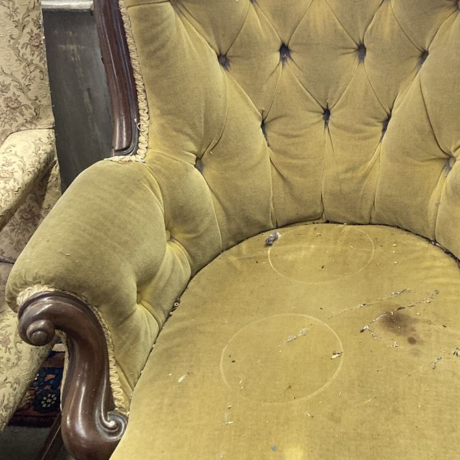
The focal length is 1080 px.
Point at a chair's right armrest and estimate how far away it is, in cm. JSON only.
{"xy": [110, 281], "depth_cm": 139.5}
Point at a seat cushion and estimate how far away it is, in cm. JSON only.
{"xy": [319, 426], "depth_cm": 135.9}
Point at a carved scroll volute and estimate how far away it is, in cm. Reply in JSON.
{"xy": [80, 376], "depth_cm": 137.4}
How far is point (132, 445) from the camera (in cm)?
136.7
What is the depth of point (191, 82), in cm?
158.0
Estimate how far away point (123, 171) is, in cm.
152.0
